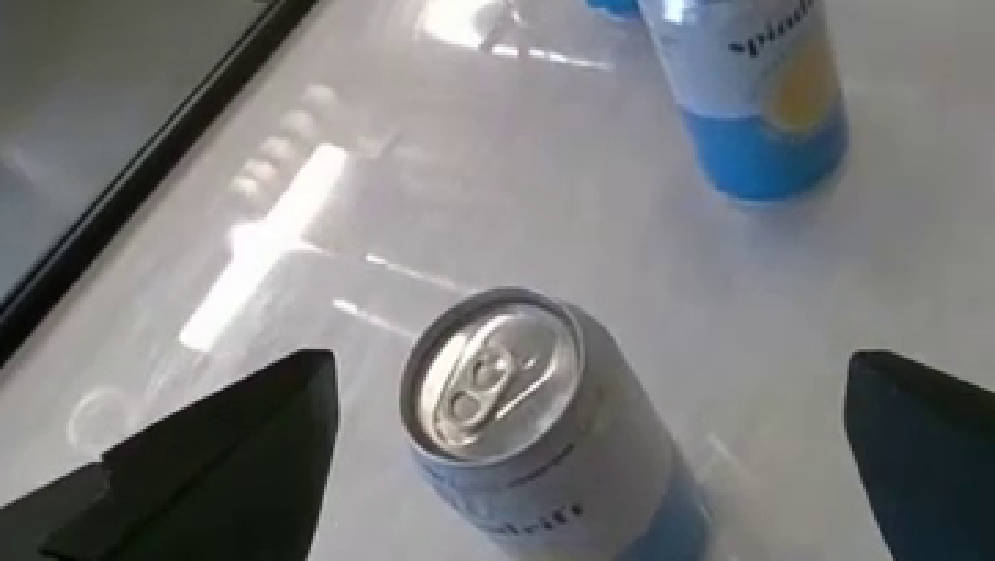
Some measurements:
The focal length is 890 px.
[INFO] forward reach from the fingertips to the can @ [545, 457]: 95 millimetres.
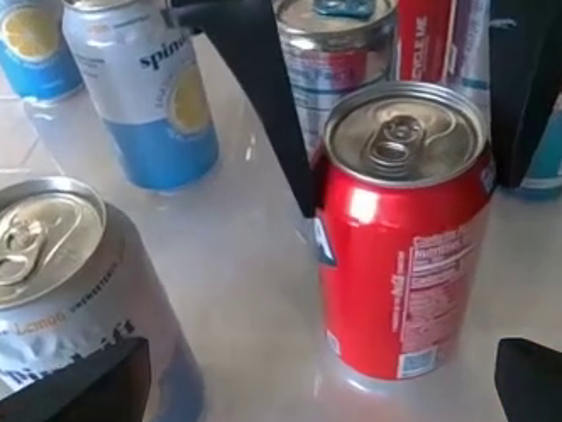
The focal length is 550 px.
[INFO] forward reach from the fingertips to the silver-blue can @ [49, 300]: 52 millimetres.
